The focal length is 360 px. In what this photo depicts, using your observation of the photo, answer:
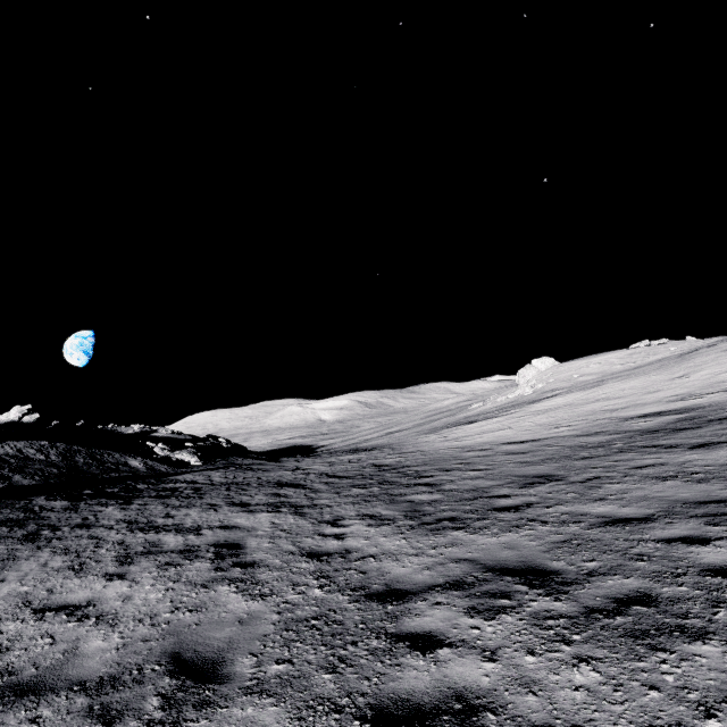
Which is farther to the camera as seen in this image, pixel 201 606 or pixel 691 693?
pixel 201 606

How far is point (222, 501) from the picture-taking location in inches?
476

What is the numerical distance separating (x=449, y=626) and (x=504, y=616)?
2.04 ft

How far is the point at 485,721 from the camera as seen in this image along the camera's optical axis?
273cm

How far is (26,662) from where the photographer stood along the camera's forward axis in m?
4.30

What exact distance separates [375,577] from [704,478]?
716 cm

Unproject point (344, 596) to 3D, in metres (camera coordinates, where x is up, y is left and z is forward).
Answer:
(-3.27, 0.26, 5.09)

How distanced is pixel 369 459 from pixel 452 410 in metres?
44.5

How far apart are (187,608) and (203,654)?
139cm

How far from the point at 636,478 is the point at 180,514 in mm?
12036

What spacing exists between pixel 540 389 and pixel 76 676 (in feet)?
128

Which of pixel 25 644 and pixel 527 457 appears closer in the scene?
pixel 25 644

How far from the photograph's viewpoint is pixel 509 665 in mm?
3256

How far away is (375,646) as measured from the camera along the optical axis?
384 cm

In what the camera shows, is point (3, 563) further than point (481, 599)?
Yes

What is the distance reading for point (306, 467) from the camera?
2145 cm

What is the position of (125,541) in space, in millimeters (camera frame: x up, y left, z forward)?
(-4203, 5626, 8594)

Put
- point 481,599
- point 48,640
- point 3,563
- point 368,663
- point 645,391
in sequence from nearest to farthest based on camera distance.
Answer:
point 368,663, point 481,599, point 48,640, point 3,563, point 645,391

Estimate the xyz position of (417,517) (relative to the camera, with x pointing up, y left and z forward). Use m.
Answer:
(-3.48, -1.22, 8.22)

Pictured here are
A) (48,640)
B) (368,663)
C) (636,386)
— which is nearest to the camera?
(368,663)

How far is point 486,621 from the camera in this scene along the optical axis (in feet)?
13.0

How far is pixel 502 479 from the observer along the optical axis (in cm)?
1054

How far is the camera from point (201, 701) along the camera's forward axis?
3307 mm
